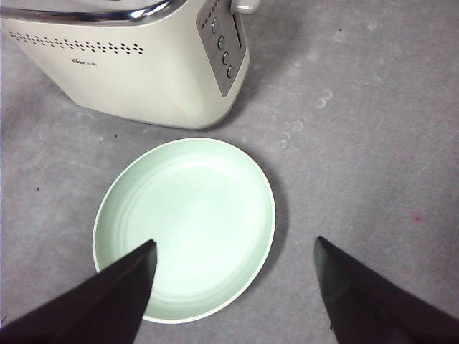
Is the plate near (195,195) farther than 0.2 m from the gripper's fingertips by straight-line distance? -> yes
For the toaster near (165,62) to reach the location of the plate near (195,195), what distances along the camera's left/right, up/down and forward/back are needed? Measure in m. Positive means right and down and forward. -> 0.019, 0.129, 0.075
